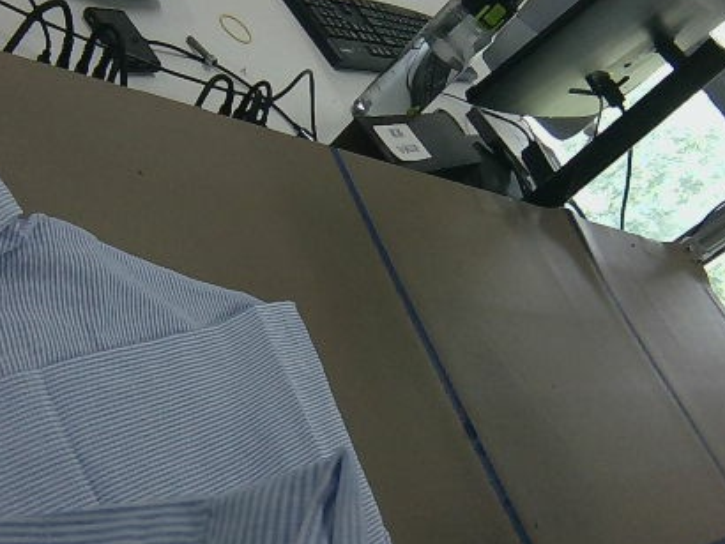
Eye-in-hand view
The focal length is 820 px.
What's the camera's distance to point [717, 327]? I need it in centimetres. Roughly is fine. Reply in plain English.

In camera coordinates, point [717, 327] has a depth of 116 centimetres.

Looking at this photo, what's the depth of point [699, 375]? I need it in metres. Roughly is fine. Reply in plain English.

The distance from the camera to point [699, 375] is 0.98 metres.

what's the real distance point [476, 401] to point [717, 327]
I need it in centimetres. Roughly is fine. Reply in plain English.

distance from point [476, 401] to point [717, 327] is roughly 68 centimetres

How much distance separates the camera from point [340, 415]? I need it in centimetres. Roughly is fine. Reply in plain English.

Point [340, 415] has a depth from the camera of 49 centimetres.

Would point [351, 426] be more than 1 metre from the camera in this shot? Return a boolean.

False

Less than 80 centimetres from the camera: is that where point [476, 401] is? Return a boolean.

True

